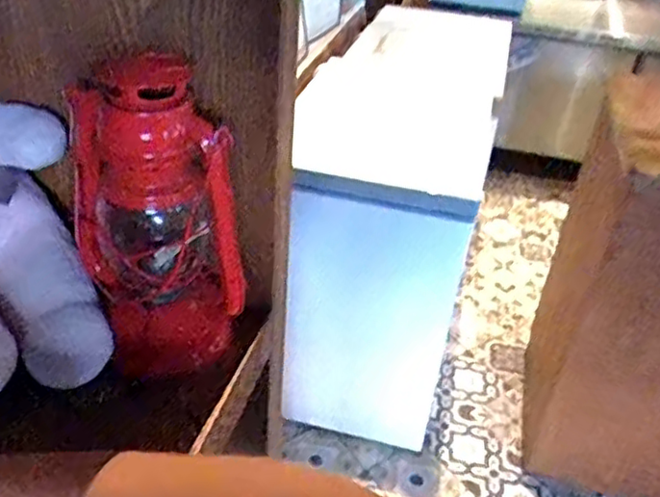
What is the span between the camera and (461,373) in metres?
1.996

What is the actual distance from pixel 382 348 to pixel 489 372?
0.368 m

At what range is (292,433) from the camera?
1801 mm

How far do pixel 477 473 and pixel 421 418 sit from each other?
0.691ft

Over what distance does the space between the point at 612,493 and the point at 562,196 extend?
4.388 ft

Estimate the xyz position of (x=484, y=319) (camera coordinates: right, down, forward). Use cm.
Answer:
(52.5, 24.0, 225.9)

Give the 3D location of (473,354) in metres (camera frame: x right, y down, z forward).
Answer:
(0.446, 0.330, 2.062)

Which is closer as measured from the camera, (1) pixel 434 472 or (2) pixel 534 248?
(1) pixel 434 472

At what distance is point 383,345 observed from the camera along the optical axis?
1873mm

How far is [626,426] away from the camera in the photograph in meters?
1.542

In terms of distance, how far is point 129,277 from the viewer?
0.498 m

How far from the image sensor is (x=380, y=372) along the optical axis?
1.875 metres

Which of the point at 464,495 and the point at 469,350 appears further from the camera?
the point at 469,350

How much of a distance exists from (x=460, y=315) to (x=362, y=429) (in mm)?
622

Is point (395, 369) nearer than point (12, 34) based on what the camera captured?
No

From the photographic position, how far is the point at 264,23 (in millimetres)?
455

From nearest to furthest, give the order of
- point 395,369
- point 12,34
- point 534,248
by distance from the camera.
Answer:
1. point 12,34
2. point 395,369
3. point 534,248

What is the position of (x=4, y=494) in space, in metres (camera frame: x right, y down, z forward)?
(-0.166, 0.125, 0.337)

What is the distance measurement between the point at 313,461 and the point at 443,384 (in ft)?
1.523

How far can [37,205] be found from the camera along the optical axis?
0.528 meters

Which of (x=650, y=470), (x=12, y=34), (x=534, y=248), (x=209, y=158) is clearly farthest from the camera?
(x=534, y=248)

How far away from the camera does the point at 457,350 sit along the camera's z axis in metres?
2.058

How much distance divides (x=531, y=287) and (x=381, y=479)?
3.225 feet
